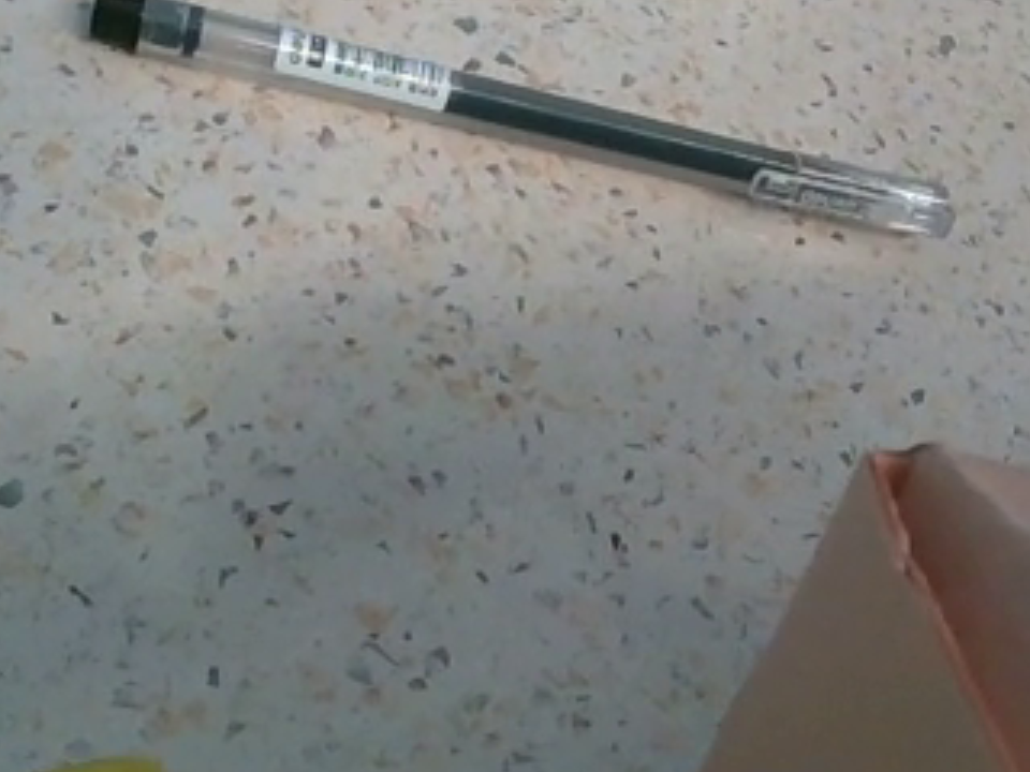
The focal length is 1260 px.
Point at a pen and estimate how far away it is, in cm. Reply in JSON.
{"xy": [523, 114], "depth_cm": 19.5}
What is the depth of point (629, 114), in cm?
20.1
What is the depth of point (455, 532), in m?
0.16
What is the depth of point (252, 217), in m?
0.17
